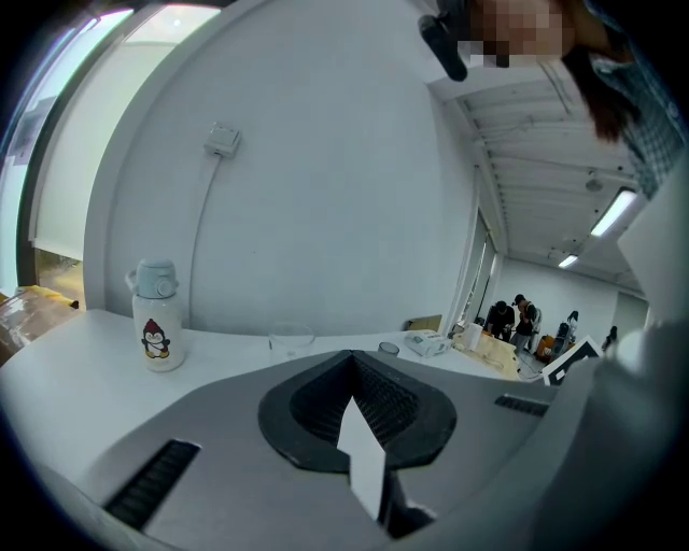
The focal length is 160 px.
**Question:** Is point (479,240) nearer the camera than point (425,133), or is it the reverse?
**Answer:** Point (425,133).

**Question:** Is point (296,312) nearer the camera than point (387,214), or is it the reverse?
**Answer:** Point (296,312).

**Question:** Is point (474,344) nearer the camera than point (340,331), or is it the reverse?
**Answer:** Point (340,331).

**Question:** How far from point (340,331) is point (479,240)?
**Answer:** Approx. 3.025 m.

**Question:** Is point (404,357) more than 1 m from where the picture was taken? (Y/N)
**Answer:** N.

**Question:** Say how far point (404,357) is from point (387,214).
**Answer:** Approx. 0.588 m.

